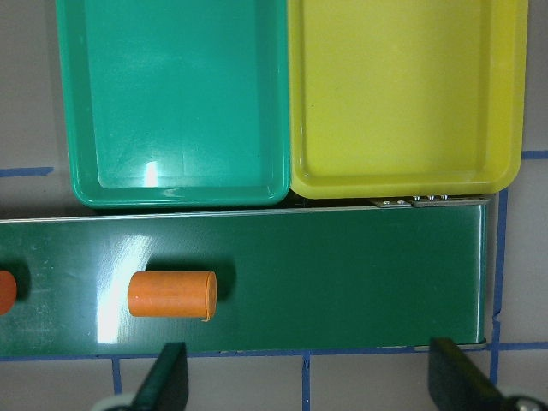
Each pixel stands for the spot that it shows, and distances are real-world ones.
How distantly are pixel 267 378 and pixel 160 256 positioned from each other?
216 mm

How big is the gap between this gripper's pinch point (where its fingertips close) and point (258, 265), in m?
0.265

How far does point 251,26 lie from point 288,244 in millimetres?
249

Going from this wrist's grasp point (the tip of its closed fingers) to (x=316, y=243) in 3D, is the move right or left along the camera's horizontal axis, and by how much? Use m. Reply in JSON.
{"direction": "right", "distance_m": 0.031}

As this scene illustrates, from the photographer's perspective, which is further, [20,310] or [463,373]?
[20,310]

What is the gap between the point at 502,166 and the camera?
1.459 feet

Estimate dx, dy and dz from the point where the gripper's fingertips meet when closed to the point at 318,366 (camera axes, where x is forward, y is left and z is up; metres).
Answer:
(0.344, -0.042, -0.147)

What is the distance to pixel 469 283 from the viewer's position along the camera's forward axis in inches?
16.55

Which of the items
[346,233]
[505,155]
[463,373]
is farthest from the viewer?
[505,155]

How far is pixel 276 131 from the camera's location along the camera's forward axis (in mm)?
452

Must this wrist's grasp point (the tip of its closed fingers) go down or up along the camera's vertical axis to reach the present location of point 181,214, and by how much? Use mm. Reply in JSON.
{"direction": "up", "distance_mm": 48}

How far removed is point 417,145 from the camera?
0.466 metres

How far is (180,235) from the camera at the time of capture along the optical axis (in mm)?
421

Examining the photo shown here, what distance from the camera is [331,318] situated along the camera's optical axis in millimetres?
428

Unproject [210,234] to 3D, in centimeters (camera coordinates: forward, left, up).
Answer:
(42.0, 6.9, -3.0)

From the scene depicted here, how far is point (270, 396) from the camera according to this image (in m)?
0.510

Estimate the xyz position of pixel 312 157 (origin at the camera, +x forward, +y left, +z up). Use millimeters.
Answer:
(470, -43, 57)

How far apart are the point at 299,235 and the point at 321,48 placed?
21.5cm

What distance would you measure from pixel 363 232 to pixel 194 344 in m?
0.221

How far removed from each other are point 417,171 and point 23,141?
0.471 m

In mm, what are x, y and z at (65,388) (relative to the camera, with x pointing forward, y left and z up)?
(514, 273, -237)

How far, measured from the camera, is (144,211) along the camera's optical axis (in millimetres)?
469

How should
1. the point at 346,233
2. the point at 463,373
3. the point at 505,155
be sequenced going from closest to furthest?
the point at 463,373 → the point at 346,233 → the point at 505,155

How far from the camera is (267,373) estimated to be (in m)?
0.507

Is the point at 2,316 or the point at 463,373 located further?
the point at 2,316

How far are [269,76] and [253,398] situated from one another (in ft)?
1.311
